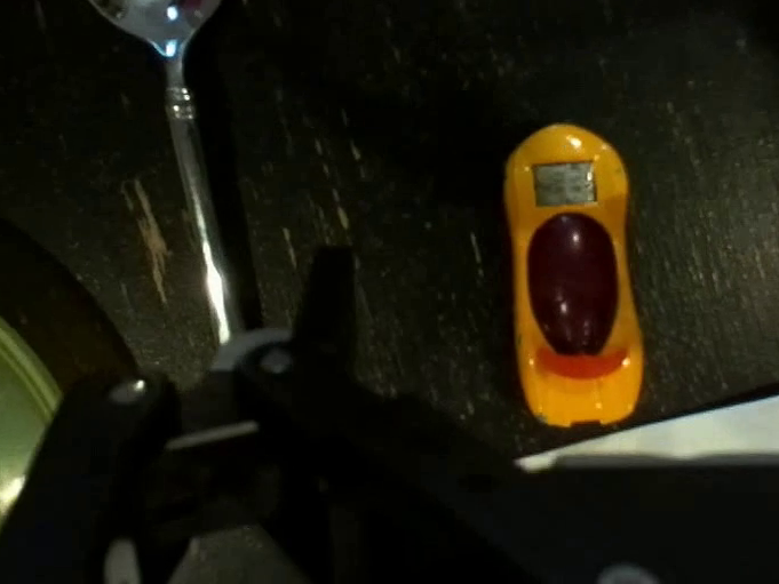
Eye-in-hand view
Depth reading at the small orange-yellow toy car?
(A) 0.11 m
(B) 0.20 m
(B)
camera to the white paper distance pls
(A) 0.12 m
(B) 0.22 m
(B)
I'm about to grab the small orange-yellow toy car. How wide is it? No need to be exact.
0.03 m.
